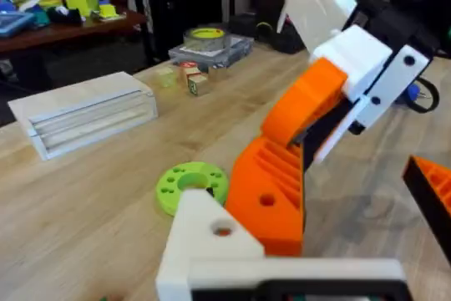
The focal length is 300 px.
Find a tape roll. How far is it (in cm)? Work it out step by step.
Position in the image: (205, 38)
Edge pixels: (184, 39), (227, 39)
Apparent size = 227 - 184 = 43 px
Physical size ≈ 10.2 cm
Distance = focal length · physical size / apparent size = 300 · 10.2 / 43 = 71.2 cm
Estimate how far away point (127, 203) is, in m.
0.38
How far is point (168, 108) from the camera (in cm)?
56.9
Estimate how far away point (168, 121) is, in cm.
53.5
